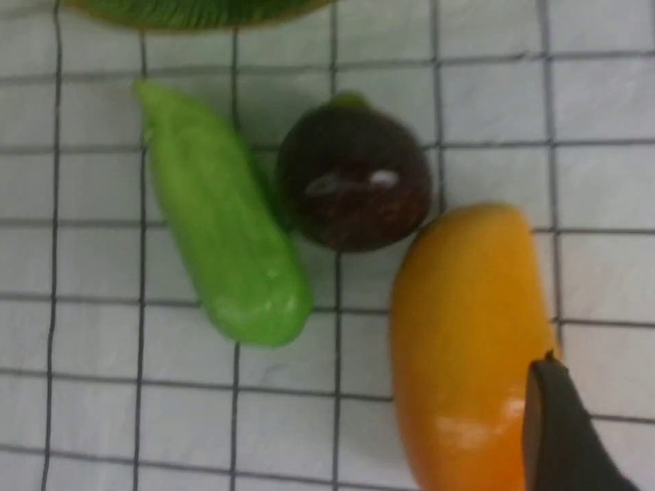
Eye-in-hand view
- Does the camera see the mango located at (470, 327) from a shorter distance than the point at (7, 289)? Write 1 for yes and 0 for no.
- 1
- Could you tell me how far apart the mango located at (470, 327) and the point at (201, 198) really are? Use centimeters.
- Measured point to point, the mango located at (470, 327) and the point at (201, 198) are 11.8 centimeters apart.
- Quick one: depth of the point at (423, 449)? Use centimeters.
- From the lens, the point at (423, 449) is about 21.3 centimeters away.
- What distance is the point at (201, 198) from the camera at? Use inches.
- Measured from the camera, the point at (201, 198) is 10.0 inches away.
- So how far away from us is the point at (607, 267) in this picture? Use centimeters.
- The distance from the camera to the point at (607, 267) is 26.2 centimeters.
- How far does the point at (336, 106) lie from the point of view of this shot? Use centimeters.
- The distance between the lens and the point at (336, 106) is 25.4 centimeters.
